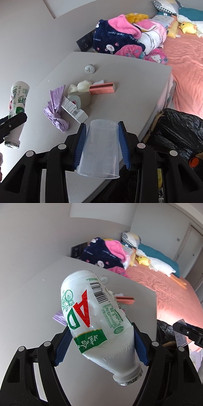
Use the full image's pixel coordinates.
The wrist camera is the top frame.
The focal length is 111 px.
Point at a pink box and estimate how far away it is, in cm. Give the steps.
Position in the image: (102, 88)
Edge pixels: (89, 90), (115, 87)
Span in pixels = √((115 - 89)² + (90 - 87)²) = 26 px
Physical span ≈ 6.8 cm
Depth = focal length × physical span / span in pixels = 111 × 6.8 / 26 = 29.0 cm
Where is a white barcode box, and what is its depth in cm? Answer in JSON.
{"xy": [75, 111], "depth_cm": 25.1}
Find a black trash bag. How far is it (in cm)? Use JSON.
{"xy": [182, 135], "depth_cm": 27.9}
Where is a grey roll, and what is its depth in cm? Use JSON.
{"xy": [82, 99], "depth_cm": 23.8}
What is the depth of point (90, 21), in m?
0.547
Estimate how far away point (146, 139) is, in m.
0.280
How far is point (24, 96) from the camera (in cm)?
17.8
